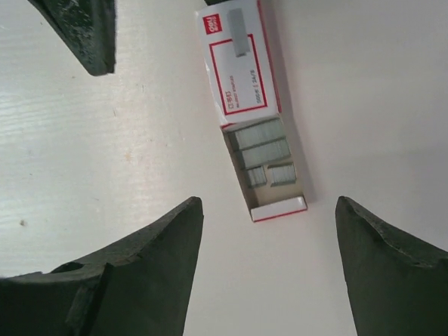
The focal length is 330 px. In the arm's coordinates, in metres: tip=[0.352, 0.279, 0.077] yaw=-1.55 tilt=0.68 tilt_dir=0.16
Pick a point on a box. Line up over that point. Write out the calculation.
Box: pixel (230, 20)
Spot straight below the gripper: (279, 170)
Error right in the picture ~ -0.027 m
Error up in the picture ~ 0.091 m
Picture right, in the arm's axes = (cos(yaw), sin(yaw)) = (cos(-1.55), sin(-1.55)) = (0.021, -1.000)
Picture up, in the arm's axes = (-sin(yaw), cos(yaw)) = (1.000, 0.021)
Move = error right * picture right + error up * picture up = -0.027 * (0.021, -1.000) + 0.091 * (1.000, 0.021) = (0.090, 0.029) m
Target = tip + move = (0.352, 0.279) + (0.090, 0.029) = (0.442, 0.308) m
Length of the move = sqrt(0.090**2 + 0.029**2) = 0.095 m
Lined up before moving (within 0.02 m)? 0.095 >= 0.02, so no
